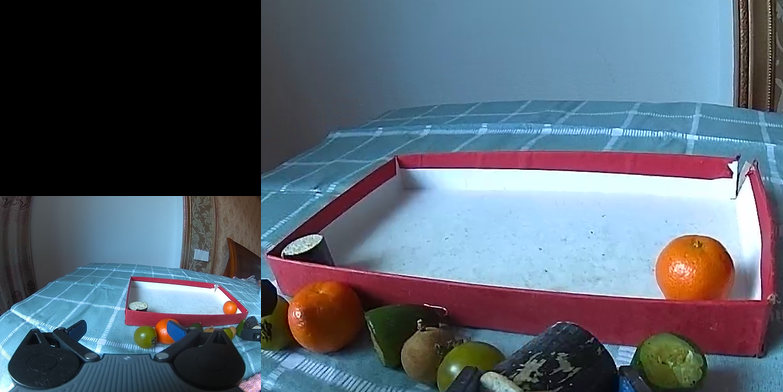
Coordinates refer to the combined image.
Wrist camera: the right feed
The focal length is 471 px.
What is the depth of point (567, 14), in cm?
82.5
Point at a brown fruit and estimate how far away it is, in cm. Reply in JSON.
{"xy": [427, 353], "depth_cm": 20.9}
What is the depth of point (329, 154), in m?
0.61
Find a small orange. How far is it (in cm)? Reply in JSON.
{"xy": [693, 267], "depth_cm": 23.2}
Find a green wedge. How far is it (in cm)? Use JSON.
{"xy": [392, 333], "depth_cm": 22.6}
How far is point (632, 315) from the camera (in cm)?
21.9
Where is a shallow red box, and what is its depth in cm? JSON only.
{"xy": [540, 302], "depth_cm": 23.1}
